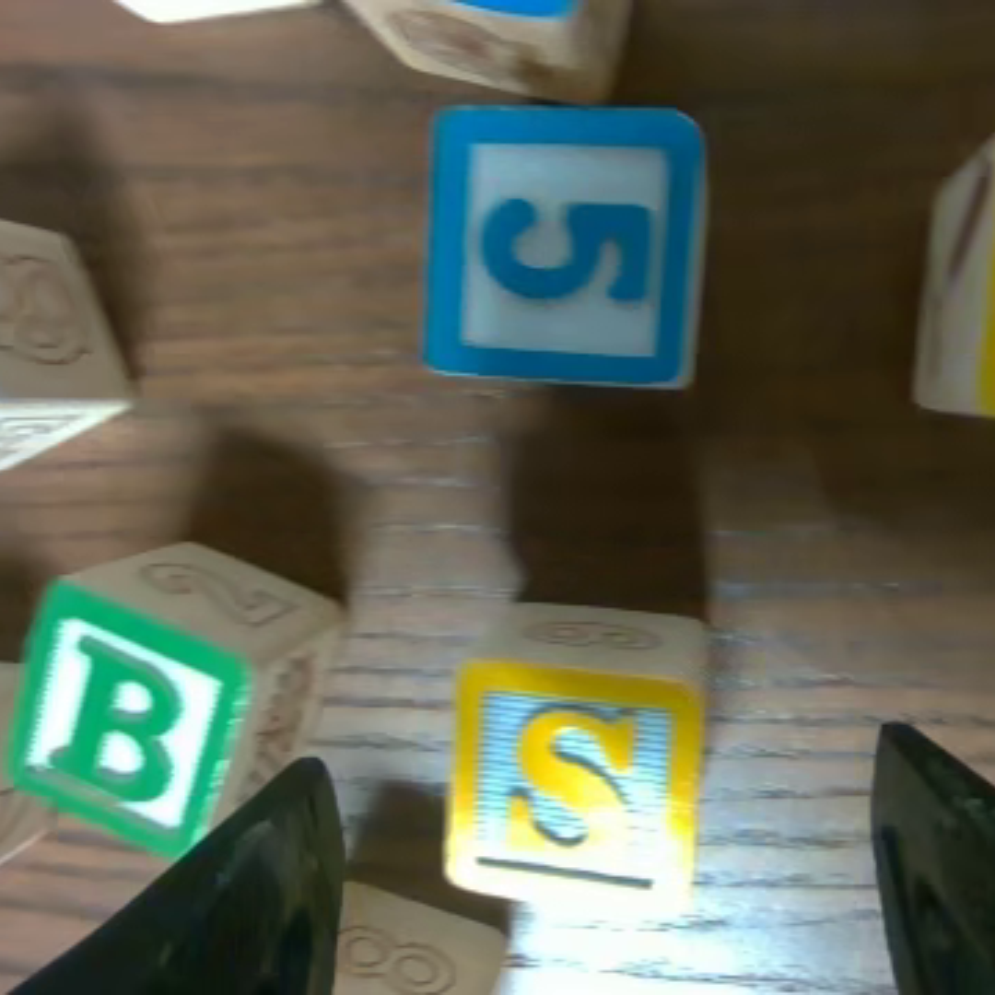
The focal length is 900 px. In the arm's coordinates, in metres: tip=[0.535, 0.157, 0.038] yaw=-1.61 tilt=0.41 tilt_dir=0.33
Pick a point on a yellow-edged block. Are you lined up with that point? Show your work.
Yellow-edged block: pixel (573, 802)
Spot straight below the gripper: (594, 781)
Gap right in the image ≈ -0.003 m
Gap up in the image ≈ -0.003 m
Image right, in the arm's axes = (cos(yaw), sin(yaw)) = (cos(-1.61), sin(-1.61)) = (-0.039, -0.999)
Image up, in the arm's axes = (-sin(yaw), cos(yaw)) = (0.999, -0.039)
Move = gap right × image right + gap up × image up = -0.003 × (-0.039, -0.999) + (-0.003) × (0.999, -0.039) = (-0.003, 0.003) m
Target = tip + move = (0.535, 0.157) + (-0.003, 0.003) = (0.532, 0.160) m
Length of the move = √((-0.003)² + 0.003²) = 0.004 m
Lined up (within 0.02 m)? 0.004 < 0.02, so yes
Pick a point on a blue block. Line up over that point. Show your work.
Blue block: pixel (567, 225)
Spot straight below the gripper: (594, 781)
Gap right in the image ≈ -0.003 m
Gap up in the image ≈ 0.064 m
Image right, in the arm's axes = (cos(yaw), sin(yaw)) = (cos(-1.61), sin(-1.61)) = (-0.039, -0.999)
Image up, in the arm's axes = (-sin(yaw), cos(yaw)) = (0.999, -0.039)
Move = gap right × image right + gap up × image up = -0.003 × (-0.039, -0.999) + 0.064 × (0.999, -0.039) = (0.064, 0.001) m
Target = tip + move = (0.535, 0.157) + (0.064, 0.001) = (0.599, 0.158) m
Length of the move = √(0.064² + 0.001²) = 0.064 m
Lined up before the move (within 0.02 m)? 0.064 ≥ 0.02, so no
